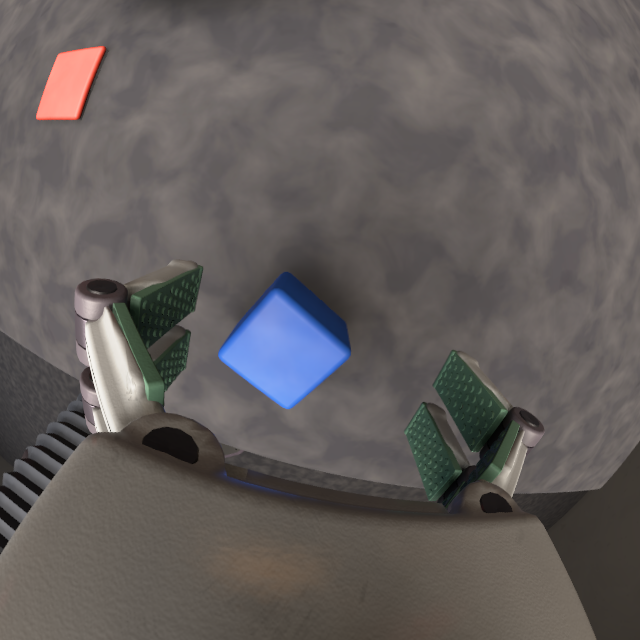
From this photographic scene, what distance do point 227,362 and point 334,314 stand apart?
0.254 ft

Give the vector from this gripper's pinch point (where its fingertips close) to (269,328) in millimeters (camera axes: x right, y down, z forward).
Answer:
(-26, -13, 35)

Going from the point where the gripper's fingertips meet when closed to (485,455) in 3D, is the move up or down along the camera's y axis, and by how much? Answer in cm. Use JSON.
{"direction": "down", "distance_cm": 2.3}

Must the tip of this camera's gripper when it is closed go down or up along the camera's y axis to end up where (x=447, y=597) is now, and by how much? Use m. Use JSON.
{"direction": "down", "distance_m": 0.016}

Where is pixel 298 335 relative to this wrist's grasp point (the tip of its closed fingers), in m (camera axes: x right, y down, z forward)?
(-0.010, -0.009, 0.036)

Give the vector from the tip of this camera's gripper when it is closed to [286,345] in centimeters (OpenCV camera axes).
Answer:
(-1.7, -0.3, 3.9)

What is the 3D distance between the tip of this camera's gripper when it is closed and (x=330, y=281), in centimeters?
8.8

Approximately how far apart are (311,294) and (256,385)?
69 mm

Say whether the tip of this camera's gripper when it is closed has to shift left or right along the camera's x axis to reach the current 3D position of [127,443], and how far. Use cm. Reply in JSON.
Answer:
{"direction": "left", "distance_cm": 2.3}

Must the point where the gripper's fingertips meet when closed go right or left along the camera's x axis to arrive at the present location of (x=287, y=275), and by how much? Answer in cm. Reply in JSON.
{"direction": "left", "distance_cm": 1.9}

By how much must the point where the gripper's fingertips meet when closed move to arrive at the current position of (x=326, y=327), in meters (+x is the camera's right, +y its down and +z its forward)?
(0.005, -0.013, 0.040)

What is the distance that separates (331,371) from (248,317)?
57mm

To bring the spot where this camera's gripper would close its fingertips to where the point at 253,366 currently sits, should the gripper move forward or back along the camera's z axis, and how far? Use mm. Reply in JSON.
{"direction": "forward", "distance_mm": 44}

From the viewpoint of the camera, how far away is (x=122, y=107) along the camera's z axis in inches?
6.01

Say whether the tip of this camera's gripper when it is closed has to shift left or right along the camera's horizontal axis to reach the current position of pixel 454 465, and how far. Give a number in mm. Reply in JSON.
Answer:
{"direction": "right", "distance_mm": 53}

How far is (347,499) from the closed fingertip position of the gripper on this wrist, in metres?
0.09

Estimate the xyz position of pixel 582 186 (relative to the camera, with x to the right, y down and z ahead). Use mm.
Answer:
(224, -114, 166)

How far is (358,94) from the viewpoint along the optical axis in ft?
0.51

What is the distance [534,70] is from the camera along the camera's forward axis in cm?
13.3

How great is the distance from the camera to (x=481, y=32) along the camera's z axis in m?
0.13
